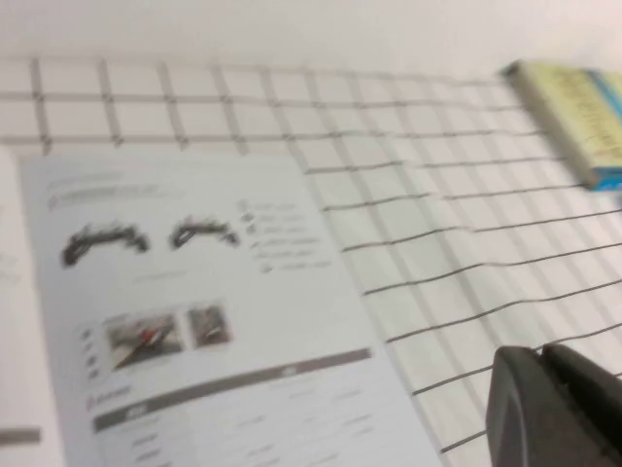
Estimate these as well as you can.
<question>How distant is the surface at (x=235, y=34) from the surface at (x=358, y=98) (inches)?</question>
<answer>6.8in</answer>
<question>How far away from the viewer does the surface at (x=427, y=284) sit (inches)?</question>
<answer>21.6in</answer>
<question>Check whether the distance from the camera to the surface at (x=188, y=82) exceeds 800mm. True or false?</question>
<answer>false</answer>
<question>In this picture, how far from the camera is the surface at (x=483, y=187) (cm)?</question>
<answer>69.6cm</answer>
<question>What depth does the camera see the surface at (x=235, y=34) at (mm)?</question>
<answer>569mm</answer>
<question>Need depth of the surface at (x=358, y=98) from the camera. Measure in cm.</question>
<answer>68.0cm</answer>
